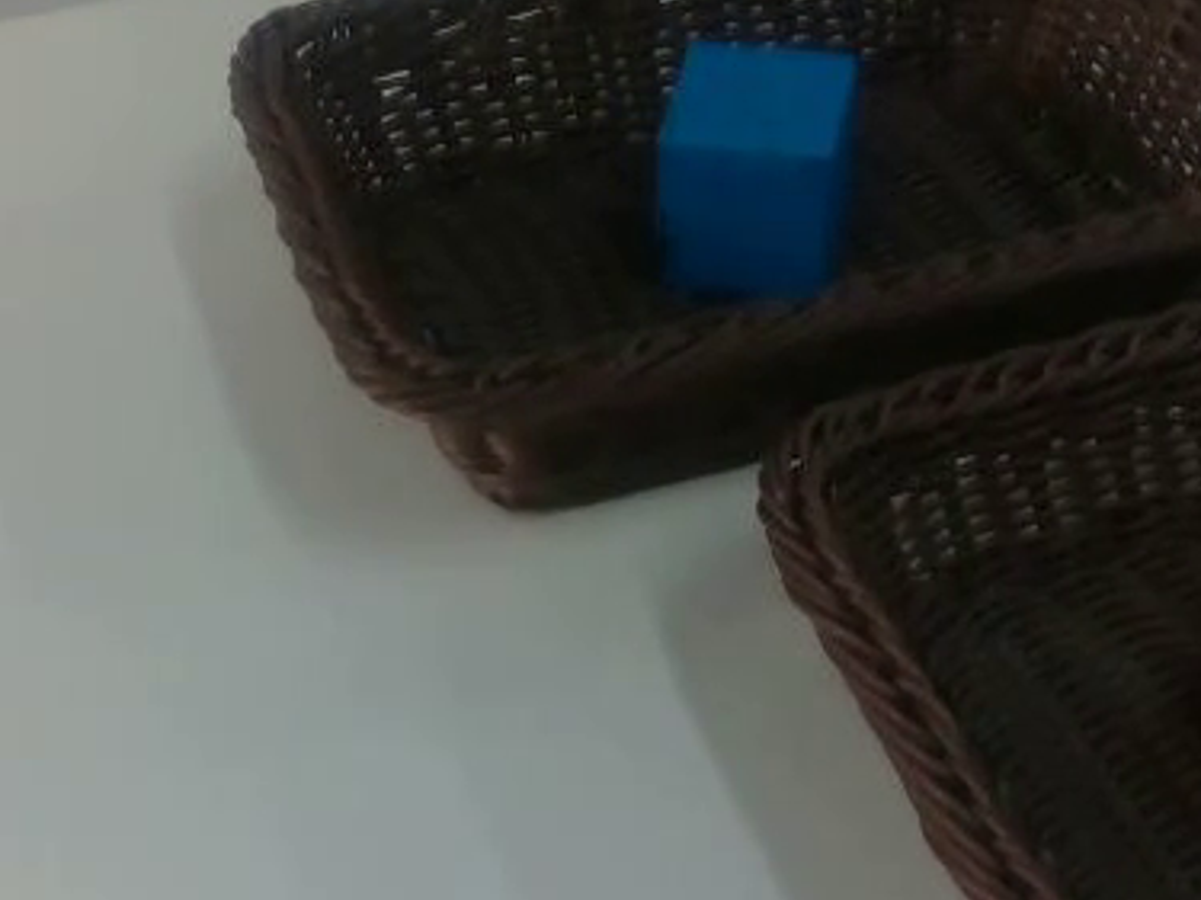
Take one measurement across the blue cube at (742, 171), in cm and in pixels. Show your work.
Actual size ≈ 5.3 cm
Edge pixels: (656, 165), (848, 179)
Size in pixels = √((848 - 656)² + (179 - 165)²) = 193 px
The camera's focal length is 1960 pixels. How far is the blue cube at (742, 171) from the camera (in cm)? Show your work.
Depth = focal length · actual size / size in pixels = 1960 · 5.3 / 193 = 53.8 cm
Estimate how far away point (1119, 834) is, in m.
0.460
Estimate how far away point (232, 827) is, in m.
0.486
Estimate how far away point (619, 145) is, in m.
0.634
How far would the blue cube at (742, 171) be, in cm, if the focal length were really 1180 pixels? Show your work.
Depth = focal length · actual size / size in pixels = 1180 · 5.3 / 193 = 32.4 cm
